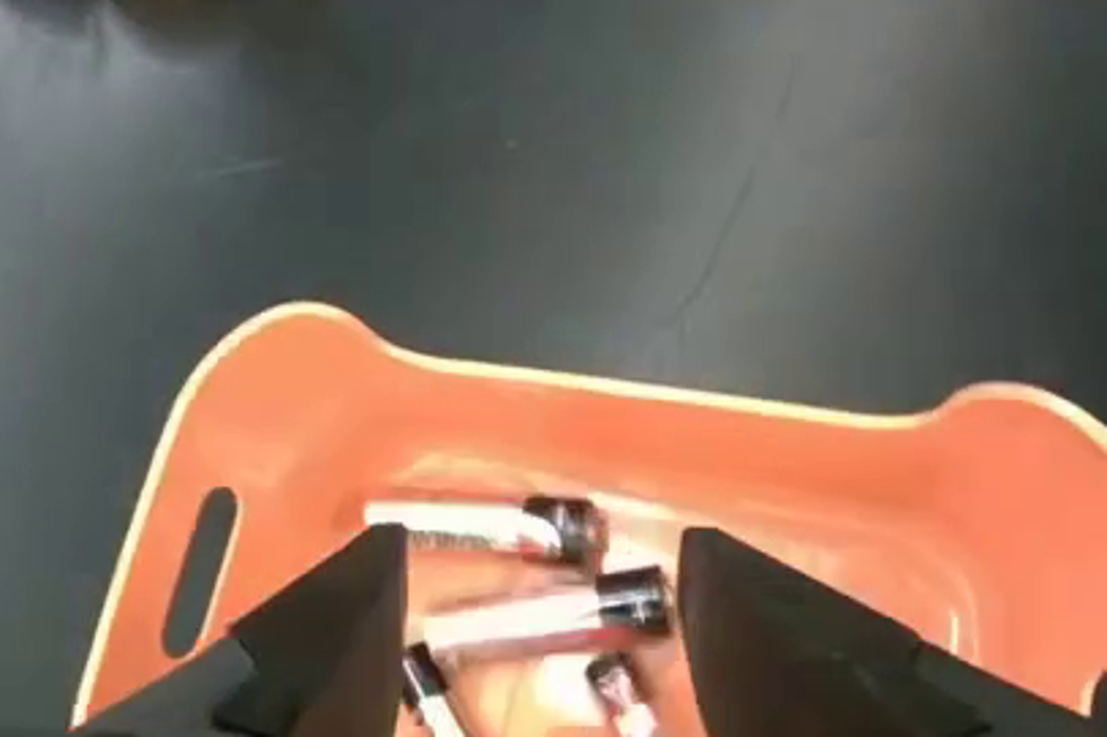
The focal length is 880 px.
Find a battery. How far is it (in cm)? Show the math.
Location: (605, 613)
Opposite edges: (539, 587), (552, 651)
Apparent size = sqrt((552 - 539)^2 + (651 - 587)^2) = 65 px
Actual size: about 1.4 cm
Depth = focal length * actual size / apparent size = 880 * 1.4 / 65 = 19.0 cm
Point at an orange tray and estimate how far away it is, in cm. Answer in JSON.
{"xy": [980, 515], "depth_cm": 15.2}
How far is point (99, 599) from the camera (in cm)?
24.2
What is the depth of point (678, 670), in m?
0.19
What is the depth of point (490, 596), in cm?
20.2
